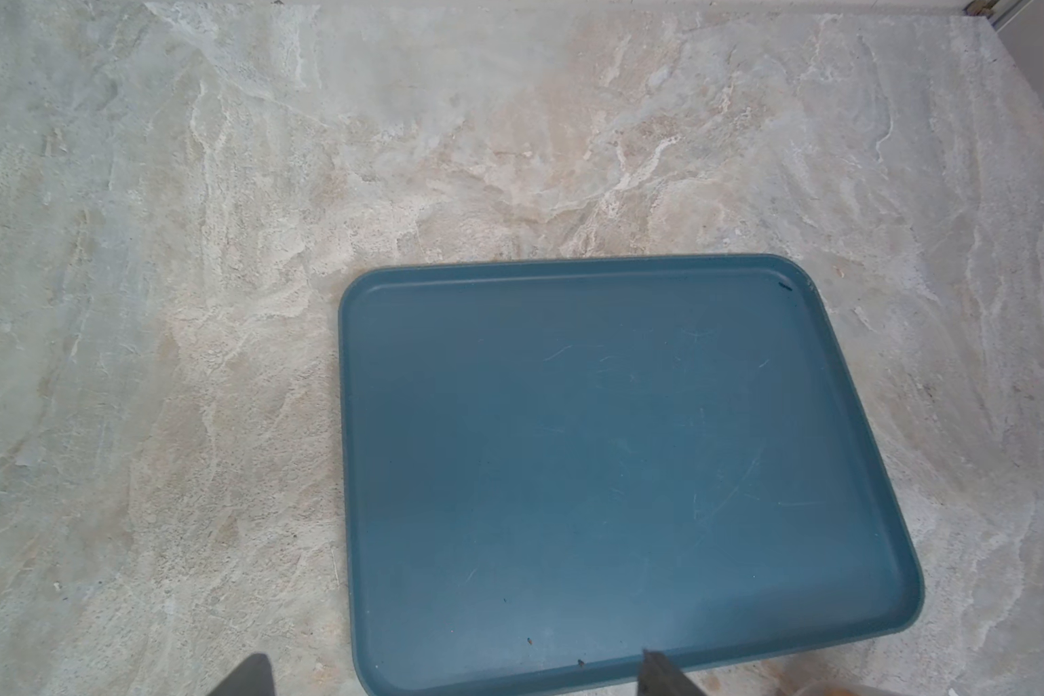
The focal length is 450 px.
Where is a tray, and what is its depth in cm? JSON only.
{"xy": [616, 471], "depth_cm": 30.2}
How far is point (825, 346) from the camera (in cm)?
35.1
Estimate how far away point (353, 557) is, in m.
0.269
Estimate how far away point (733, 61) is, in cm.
44.2
